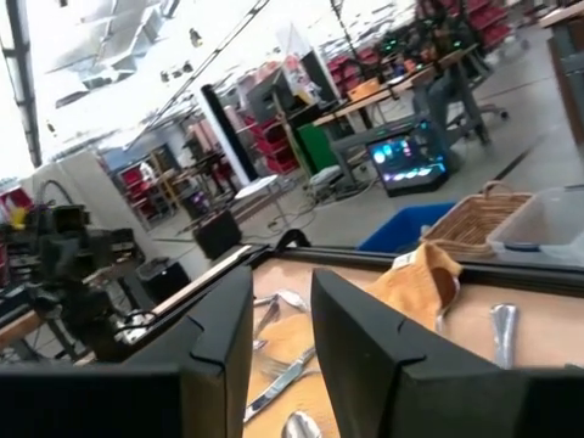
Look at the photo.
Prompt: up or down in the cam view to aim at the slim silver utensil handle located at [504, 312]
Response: down

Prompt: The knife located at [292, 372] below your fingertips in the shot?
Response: yes

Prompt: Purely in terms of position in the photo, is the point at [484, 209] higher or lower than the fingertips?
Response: higher

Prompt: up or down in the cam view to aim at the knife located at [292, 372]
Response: down

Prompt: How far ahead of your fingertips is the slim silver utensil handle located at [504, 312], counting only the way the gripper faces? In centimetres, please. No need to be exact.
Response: 21 cm

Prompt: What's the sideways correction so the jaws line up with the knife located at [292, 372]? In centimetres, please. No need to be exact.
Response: right by 4 cm

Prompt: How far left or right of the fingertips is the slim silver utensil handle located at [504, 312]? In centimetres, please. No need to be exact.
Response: right by 23 cm

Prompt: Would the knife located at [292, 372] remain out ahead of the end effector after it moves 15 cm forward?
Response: yes

